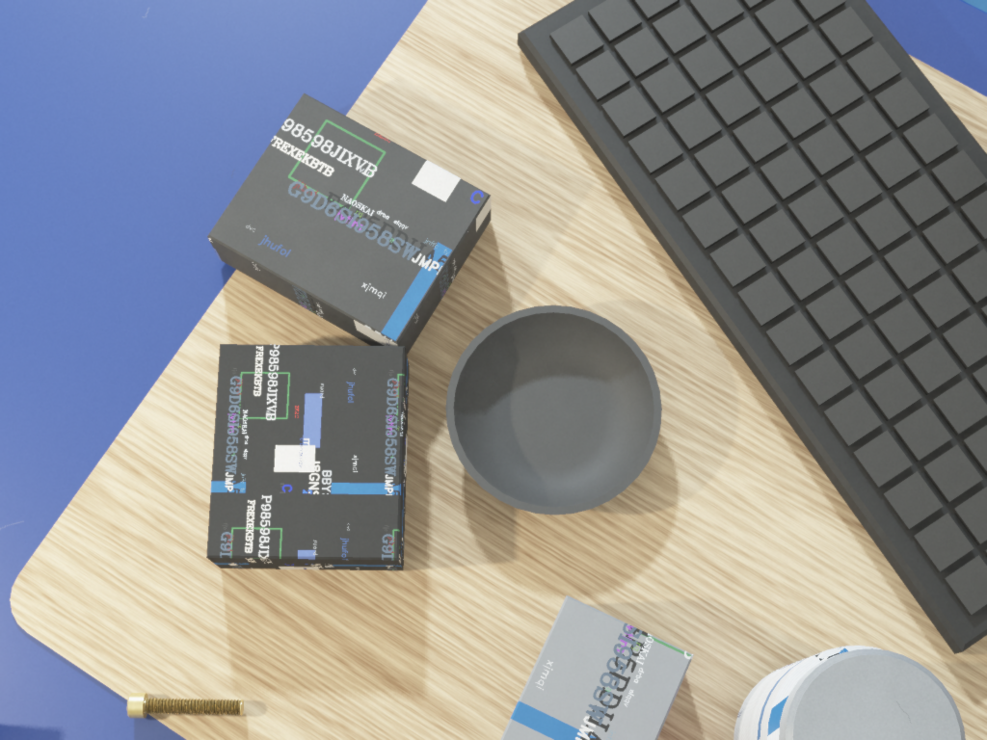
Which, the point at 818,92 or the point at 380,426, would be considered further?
the point at 818,92

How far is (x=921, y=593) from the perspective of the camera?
563 millimetres

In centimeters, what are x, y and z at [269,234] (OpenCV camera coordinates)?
(-8.7, -5.2, 58.3)

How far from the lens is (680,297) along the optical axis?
1.990 ft

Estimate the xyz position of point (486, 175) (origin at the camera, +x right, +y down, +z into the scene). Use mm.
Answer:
(-3, -80, 620)

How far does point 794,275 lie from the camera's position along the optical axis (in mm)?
591

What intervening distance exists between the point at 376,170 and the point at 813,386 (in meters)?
0.189

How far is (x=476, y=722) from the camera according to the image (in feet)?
1.847

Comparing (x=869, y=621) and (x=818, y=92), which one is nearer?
(x=869, y=621)

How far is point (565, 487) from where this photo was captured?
1.902 feet

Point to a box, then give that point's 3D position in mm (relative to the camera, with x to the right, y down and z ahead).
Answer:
(309,458), at (-68, 33, 558)

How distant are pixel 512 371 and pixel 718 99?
0.457 ft

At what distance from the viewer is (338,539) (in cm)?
55.0

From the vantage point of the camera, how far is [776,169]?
60.3cm

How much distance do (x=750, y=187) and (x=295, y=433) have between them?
0.205 metres

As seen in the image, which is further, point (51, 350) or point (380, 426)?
point (51, 350)

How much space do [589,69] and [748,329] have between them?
0.125 meters

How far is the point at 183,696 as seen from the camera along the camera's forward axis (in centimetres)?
56.5
